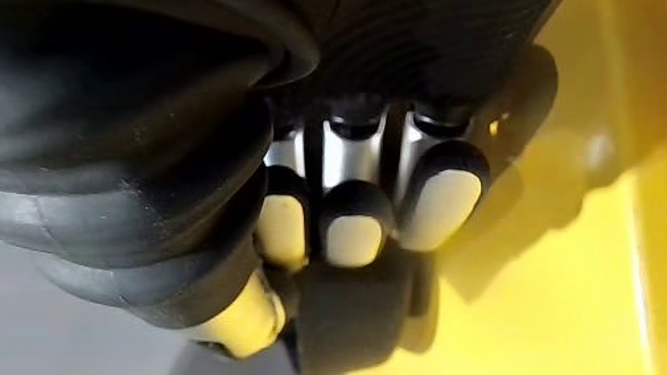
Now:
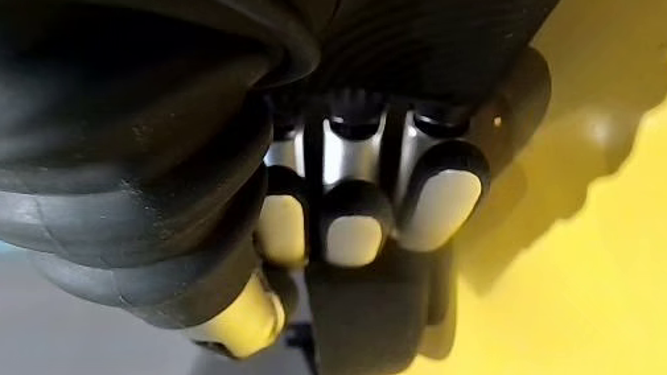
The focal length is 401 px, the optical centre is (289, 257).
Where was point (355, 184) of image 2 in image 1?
moved
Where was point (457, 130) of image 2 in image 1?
on the gripper
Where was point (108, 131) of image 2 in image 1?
on the gripper
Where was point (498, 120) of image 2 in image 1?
on the gripper
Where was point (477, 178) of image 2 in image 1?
on the gripper
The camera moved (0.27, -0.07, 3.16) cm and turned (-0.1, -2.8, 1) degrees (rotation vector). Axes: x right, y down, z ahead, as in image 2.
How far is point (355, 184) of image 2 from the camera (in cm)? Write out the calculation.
Match in image 1: it moved, so can't triangulate
Depth by eye ≈ 10.6 cm
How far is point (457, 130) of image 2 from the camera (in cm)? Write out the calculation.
Match in image 1: it moves with the camera, so can't triangulate
Depth by eye ≈ 9.5 cm
